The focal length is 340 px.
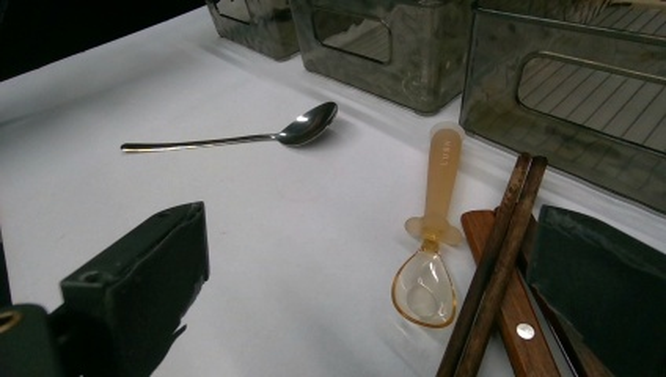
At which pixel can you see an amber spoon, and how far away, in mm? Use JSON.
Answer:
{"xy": [432, 236], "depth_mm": 164}

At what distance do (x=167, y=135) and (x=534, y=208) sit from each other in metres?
0.274

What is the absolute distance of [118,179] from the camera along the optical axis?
0.255m

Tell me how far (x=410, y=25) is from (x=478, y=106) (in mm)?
64

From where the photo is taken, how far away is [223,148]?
0.850 ft

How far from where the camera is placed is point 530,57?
0.164 metres

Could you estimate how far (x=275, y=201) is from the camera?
21.0cm

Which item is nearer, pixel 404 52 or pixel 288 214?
pixel 288 214

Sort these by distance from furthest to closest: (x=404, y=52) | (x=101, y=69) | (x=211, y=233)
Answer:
(x=101, y=69), (x=404, y=52), (x=211, y=233)

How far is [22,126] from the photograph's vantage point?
1.150ft

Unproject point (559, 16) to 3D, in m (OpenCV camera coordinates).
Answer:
(0.171, -0.130, 0.254)

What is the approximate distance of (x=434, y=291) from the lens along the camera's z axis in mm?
148

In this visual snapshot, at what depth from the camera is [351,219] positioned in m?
0.189

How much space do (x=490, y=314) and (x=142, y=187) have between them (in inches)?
9.13

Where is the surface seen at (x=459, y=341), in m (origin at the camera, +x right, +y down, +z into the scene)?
(0.047, 0.056, 0.125)

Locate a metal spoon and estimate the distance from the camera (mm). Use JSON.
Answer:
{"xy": [236, 140], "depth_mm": 263}

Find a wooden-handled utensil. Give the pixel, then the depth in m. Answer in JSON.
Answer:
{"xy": [511, 314], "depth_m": 0.131}

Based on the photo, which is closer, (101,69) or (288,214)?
(288,214)

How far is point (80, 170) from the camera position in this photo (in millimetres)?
274

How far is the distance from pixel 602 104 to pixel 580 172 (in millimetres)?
73
